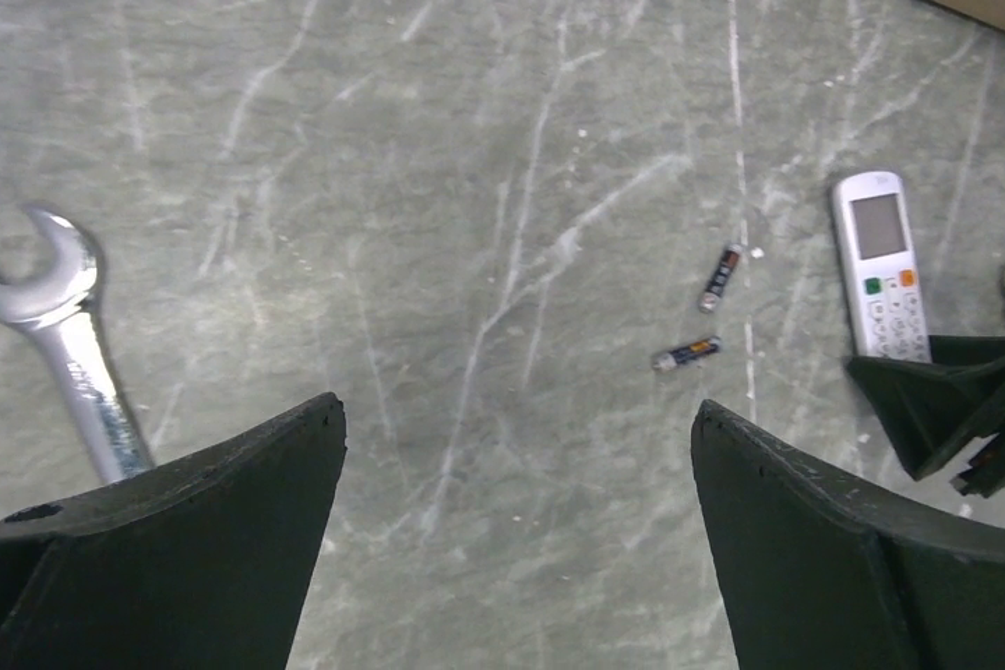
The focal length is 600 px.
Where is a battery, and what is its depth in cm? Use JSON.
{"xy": [672, 359], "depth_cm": 33.7}
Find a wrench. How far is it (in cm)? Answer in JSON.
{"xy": [48, 307], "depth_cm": 24.9}
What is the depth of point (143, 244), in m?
0.265
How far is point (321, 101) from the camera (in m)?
0.286
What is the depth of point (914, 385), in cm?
32.8
